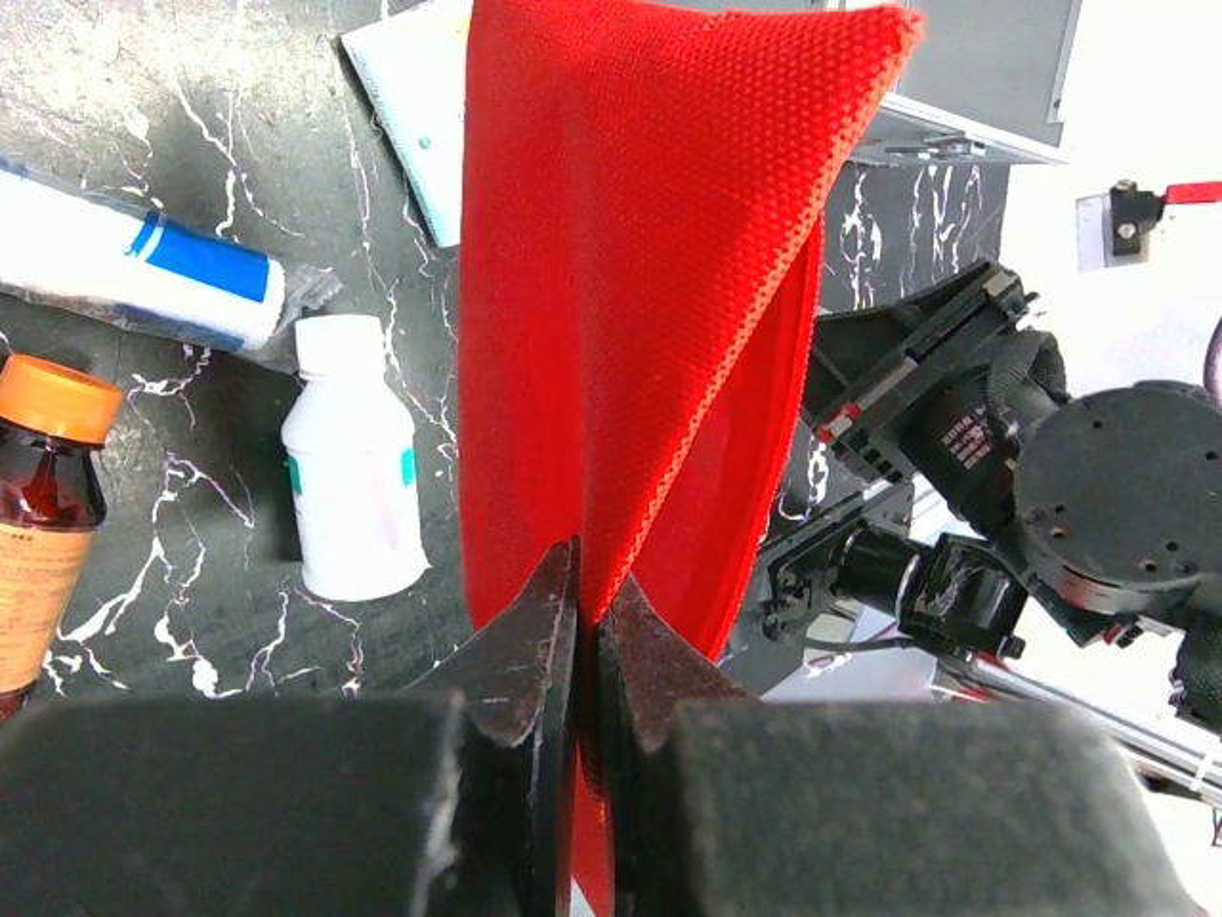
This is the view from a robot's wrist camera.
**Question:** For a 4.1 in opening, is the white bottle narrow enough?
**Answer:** yep

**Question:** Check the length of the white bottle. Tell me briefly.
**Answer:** About 4.0 in.

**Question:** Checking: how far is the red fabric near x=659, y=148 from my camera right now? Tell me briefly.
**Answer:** Looks like 3.6 in.

